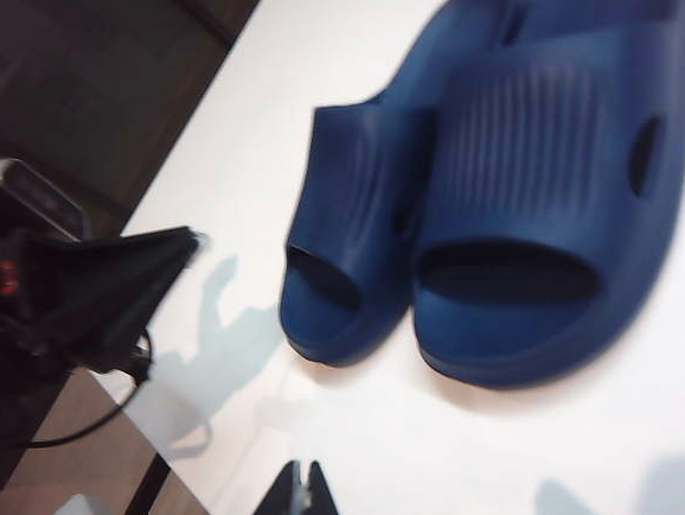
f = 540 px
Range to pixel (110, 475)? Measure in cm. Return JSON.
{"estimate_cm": 169.8}
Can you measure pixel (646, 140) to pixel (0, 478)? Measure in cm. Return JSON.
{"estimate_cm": 267.2}
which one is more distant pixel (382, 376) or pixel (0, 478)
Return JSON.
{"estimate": "pixel (0, 478)"}
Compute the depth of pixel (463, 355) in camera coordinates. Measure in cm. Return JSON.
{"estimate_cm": 23.8}
